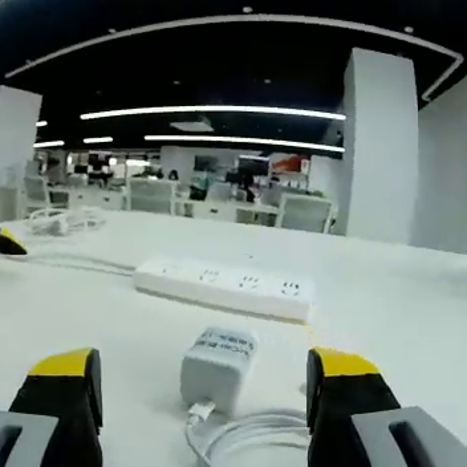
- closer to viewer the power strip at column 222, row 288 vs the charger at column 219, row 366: charger
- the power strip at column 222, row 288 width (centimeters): 5.3
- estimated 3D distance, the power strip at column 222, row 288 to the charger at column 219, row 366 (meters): 0.160
